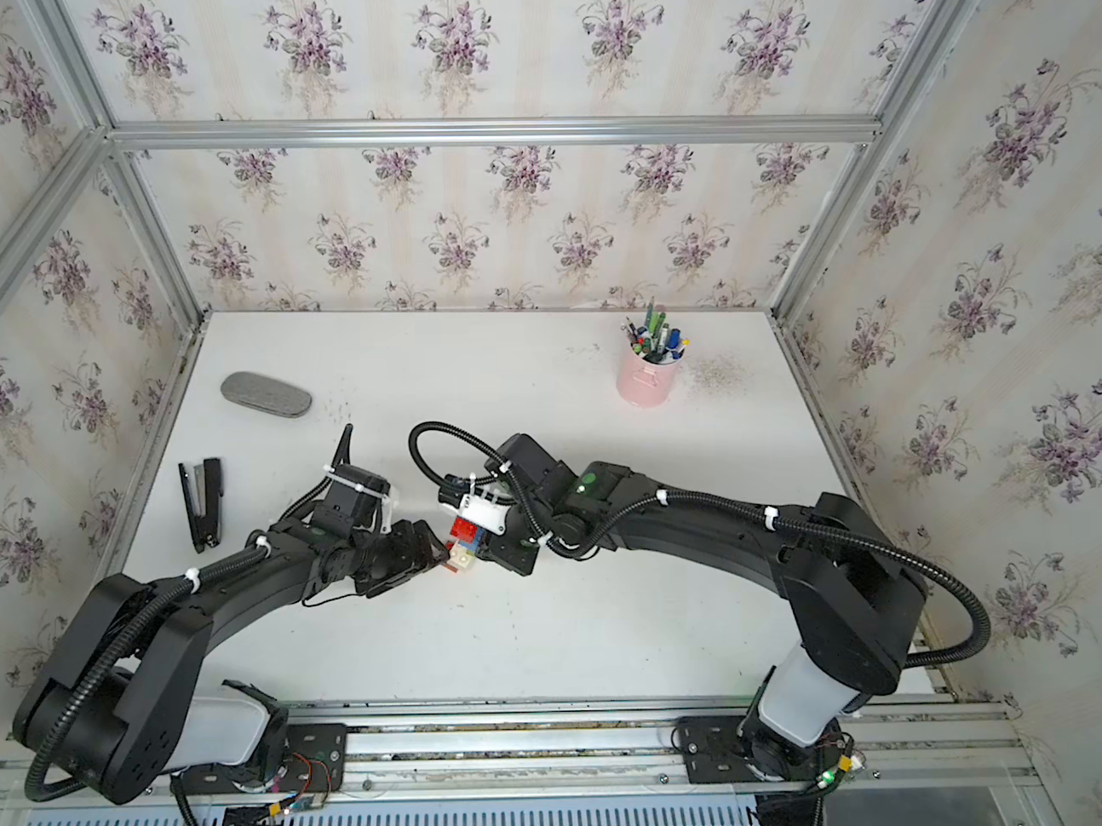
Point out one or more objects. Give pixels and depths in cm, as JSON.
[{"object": "pens in cup", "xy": [654, 341], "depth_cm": 105.8}, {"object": "pink pen cup", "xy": [642, 381], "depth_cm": 102.4}, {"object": "grey oval eraser", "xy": [265, 392], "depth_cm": 104.7}, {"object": "black stapler", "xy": [203, 493], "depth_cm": 94.4}]
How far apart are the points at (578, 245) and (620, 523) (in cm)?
69.6
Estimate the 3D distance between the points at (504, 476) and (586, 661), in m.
0.322
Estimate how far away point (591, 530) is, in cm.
60.5
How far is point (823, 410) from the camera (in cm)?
113.8
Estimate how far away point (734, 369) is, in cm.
113.8
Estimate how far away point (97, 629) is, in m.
0.442
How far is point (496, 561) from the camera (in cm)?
74.1
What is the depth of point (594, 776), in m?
0.733
